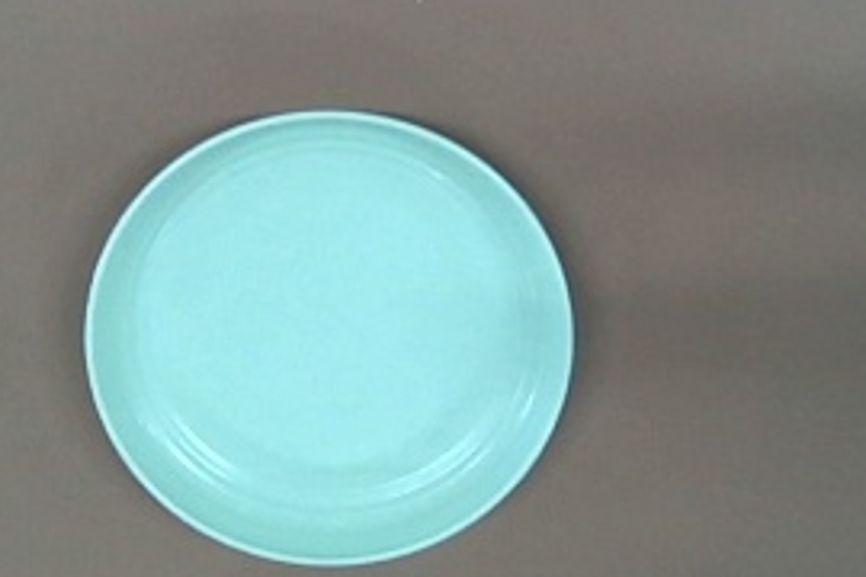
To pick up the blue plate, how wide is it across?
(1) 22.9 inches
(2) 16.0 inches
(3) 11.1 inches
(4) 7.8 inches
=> 4
